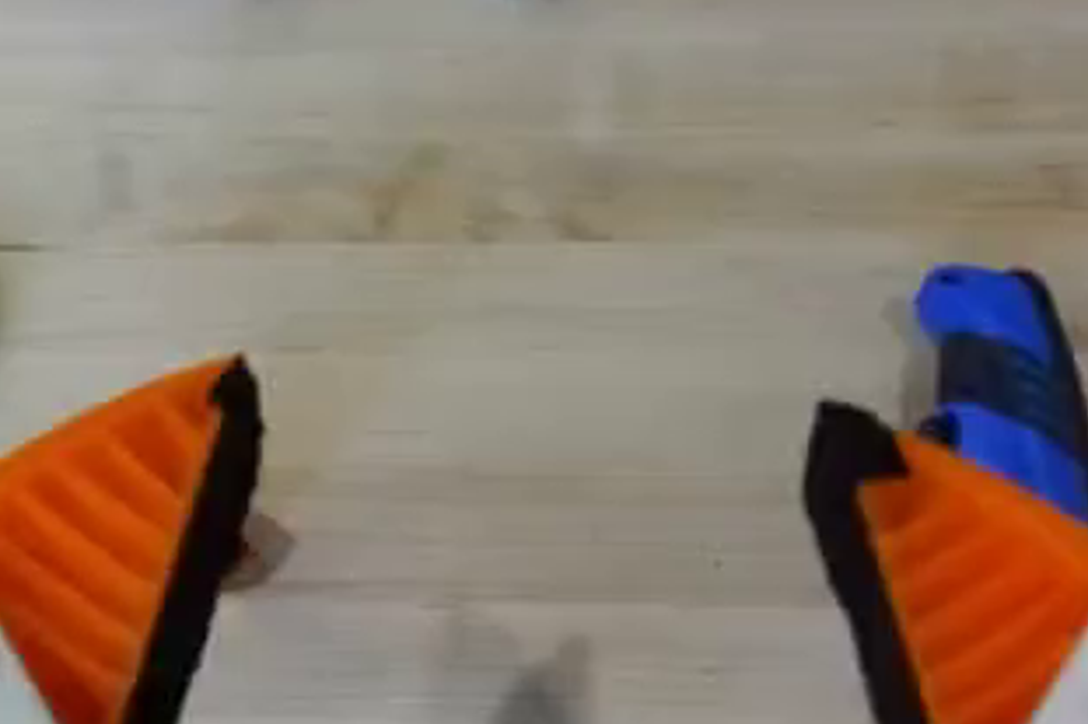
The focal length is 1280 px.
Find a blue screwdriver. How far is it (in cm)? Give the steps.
Position in the image: (998, 379)
Edges: (931, 398), (1081, 393)
Span in pixels = sqrt((1081 - 931)**2 + (398 - 393)**2) = 150 px
Actual span ~ 4.5 cm
Distance = focal length * actual span / span in pixels = 1280 * 4.5 / 150 = 38.4 cm
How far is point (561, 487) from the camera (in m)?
0.438
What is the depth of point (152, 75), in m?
0.528
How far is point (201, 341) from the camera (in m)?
0.473
